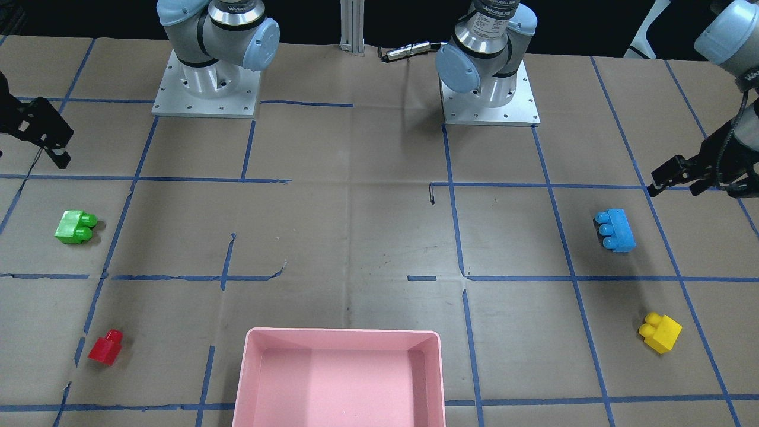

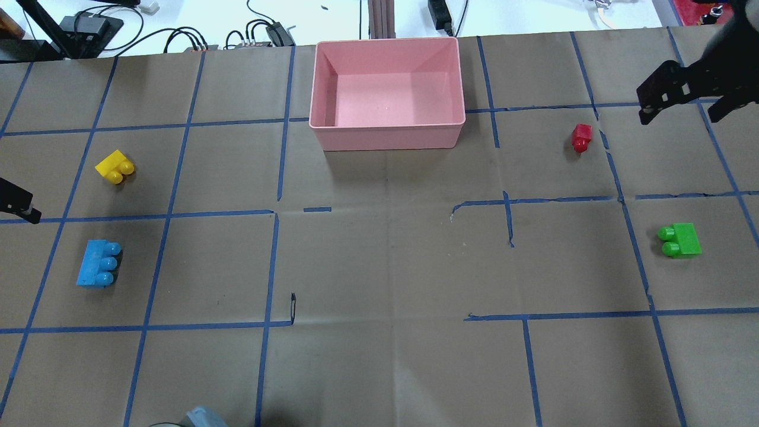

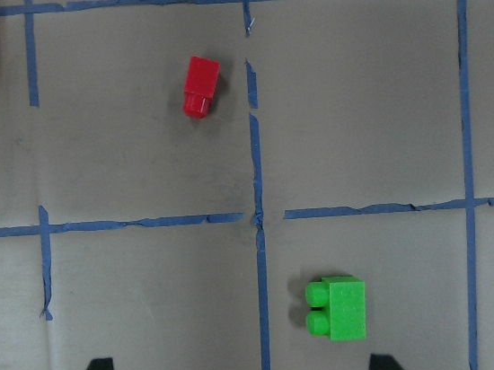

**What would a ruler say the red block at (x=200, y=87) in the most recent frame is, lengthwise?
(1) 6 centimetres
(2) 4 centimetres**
1

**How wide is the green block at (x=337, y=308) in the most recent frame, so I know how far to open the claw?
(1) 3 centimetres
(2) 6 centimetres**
2

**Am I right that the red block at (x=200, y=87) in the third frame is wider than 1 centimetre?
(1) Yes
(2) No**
1

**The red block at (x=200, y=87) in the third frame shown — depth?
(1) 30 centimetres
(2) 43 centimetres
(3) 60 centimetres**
2

